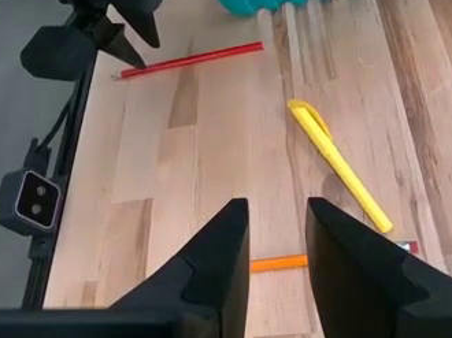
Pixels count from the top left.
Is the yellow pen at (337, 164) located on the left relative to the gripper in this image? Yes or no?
no
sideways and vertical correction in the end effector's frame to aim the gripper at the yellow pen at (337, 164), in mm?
64 mm right, 82 mm down
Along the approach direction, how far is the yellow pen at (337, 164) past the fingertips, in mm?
217 mm
